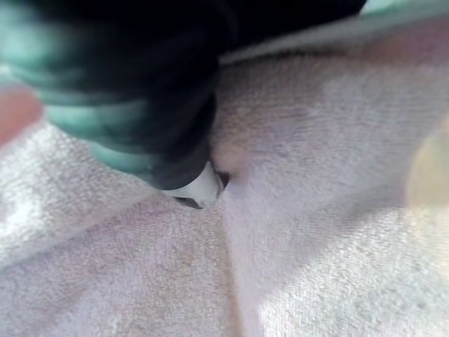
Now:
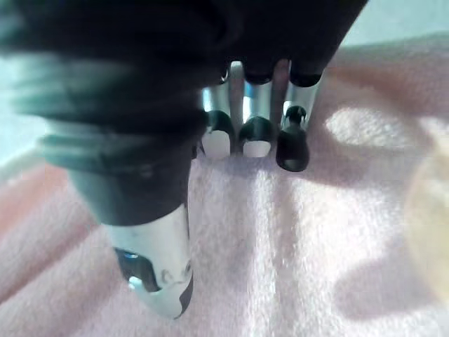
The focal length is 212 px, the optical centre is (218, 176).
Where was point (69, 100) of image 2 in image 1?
moved
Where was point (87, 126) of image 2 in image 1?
moved
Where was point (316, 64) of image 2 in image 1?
moved
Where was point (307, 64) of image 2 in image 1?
moved
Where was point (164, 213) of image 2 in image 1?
on the gripper
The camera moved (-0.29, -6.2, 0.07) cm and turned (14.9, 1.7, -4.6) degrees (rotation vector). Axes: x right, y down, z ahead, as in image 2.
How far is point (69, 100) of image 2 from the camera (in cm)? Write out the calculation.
Same point in image 1: it moved, so can't triangulate
Estimated depth: about 4.6 cm
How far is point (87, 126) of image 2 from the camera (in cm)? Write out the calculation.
Same point in image 1: it moved, so can't triangulate
Estimated depth: about 4.9 cm
